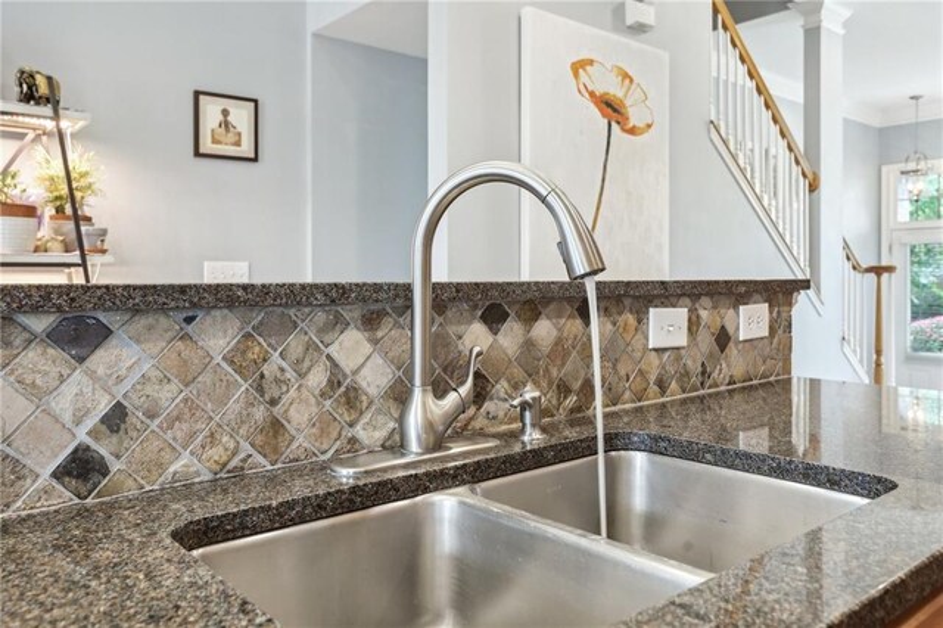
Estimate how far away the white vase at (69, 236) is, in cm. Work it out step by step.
Edge pixels: (47, 224), (93, 224)
Physical size ~ 14.6 cm
Size in pixels = 93 - 47 = 46 px
Focal length ~ 740 px
Distance = focal length * physical size / size in pixels = 740 * 14.6 / 46 = 234.9 cm
